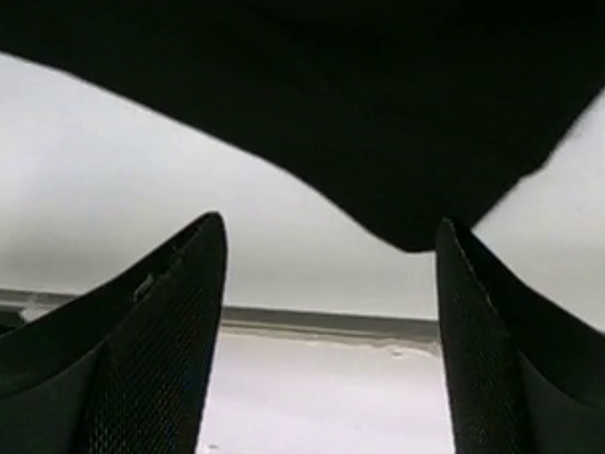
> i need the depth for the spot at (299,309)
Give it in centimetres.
37.3
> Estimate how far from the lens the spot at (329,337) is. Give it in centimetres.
36.6
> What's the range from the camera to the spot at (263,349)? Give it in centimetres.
40.5
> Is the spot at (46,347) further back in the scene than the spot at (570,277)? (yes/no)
No.
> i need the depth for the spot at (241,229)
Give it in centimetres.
34.1
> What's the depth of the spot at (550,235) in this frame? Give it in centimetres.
25.5
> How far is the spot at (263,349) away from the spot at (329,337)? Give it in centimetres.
5.1
